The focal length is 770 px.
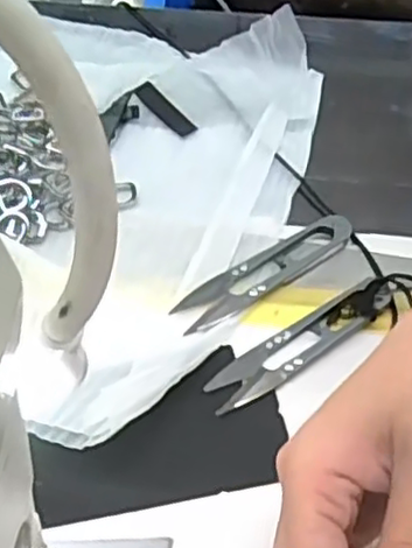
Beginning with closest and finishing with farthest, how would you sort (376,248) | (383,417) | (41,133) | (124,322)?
(383,417), (124,322), (376,248), (41,133)

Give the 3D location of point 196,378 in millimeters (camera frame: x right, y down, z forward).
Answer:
(-4, 47, 348)

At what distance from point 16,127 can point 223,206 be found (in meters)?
0.129

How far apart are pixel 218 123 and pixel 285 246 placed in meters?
0.101

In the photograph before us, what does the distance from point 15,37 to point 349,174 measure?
0.328 m

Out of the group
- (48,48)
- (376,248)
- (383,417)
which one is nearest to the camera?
(48,48)

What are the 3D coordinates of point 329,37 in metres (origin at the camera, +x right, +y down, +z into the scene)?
(0.080, -0.153, 0.495)

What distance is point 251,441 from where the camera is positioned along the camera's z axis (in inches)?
13.06

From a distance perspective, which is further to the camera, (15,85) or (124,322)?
(15,85)

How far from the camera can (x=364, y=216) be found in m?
0.412

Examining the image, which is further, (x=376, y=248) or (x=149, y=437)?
(x=376, y=248)

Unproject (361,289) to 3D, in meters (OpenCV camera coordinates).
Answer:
(0.075, 0.008, 0.369)

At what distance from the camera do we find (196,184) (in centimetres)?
42.4

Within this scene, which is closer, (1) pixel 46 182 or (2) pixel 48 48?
(2) pixel 48 48

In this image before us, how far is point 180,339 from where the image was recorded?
14.15 inches

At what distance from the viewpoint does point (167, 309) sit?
36.8 cm

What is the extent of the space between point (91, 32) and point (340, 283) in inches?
9.69

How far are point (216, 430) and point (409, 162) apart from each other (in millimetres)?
205

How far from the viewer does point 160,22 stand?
1.688ft

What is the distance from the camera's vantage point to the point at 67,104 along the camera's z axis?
0.135 m

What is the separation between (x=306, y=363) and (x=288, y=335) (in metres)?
0.018

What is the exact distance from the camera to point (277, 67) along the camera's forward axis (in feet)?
1.425

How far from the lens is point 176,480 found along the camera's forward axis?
0.321 meters
